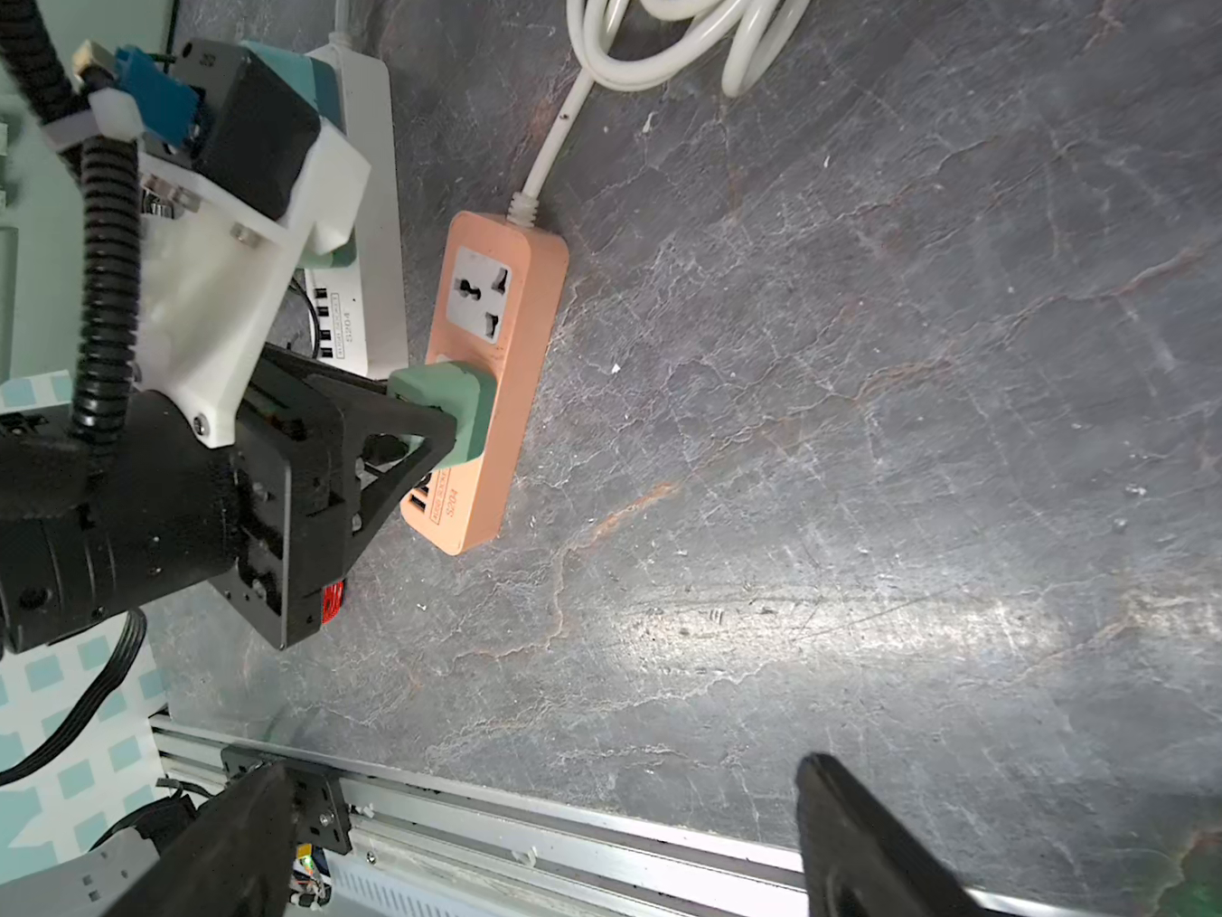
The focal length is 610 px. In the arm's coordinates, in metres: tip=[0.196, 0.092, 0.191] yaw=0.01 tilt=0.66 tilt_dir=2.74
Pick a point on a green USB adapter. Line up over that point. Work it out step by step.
Green USB adapter: pixel (459, 409)
Spot straight below the gripper: (810, 524)
Error right in the picture ≈ -0.146 m
Error up in the picture ≈ 0.037 m
Picture right, in the arm's axes = (cos(yaw), sin(yaw)) = (cos(0.01), sin(0.01)) = (1.000, 0.010)
Picture up, in the arm's axes = (-sin(yaw), cos(yaw)) = (-0.010, 1.000)
Move = error right · picture right + error up · picture up = -0.146 · (1.000, 0.010) + 0.037 · (-0.010, 1.000) = (-0.146, 0.036) m
Goal = tip + move = (0.196, 0.092) + (-0.146, 0.036) = (0.050, 0.128) m
Length of the move = √((-0.146)² + 0.036²) = 0.150 m
Lined up before moving (within 0.02 m)? 0.150 ≥ 0.02, so no
